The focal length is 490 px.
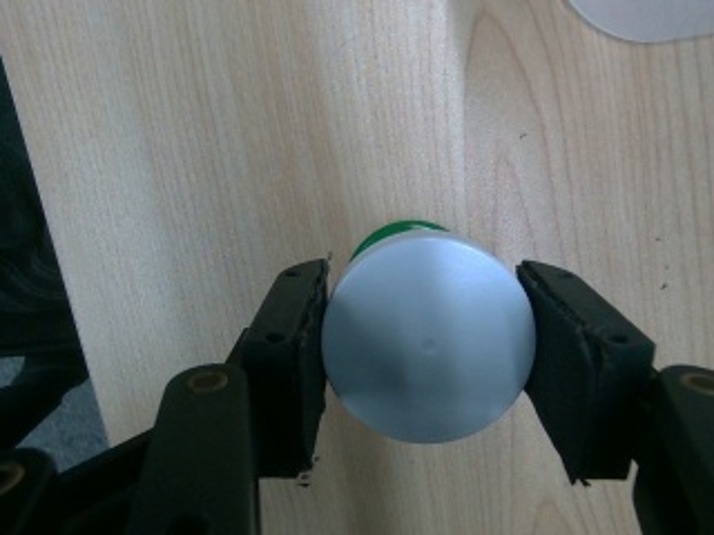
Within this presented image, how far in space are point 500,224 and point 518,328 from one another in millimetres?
59

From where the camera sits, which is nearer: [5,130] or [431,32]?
[431,32]

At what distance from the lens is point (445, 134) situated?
13.5cm

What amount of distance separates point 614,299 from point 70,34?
17.1 cm

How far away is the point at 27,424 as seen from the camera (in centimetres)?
36.0

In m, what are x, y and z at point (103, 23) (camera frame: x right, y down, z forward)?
(-0.069, -0.067, 0.135)

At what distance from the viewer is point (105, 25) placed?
0.443 feet

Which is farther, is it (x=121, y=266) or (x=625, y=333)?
(x=121, y=266)

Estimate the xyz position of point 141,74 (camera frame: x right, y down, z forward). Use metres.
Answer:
(-0.059, -0.053, 0.136)

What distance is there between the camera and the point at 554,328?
0.080 metres

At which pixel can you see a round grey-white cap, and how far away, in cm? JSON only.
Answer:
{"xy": [427, 348], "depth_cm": 8.5}

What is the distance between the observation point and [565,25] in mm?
128

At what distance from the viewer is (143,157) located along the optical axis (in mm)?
140

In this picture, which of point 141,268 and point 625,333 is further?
point 141,268

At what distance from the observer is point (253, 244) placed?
0.142m

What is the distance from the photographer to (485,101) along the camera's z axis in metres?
0.132

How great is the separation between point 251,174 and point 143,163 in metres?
0.031

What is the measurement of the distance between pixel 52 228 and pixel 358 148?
9.2 centimetres
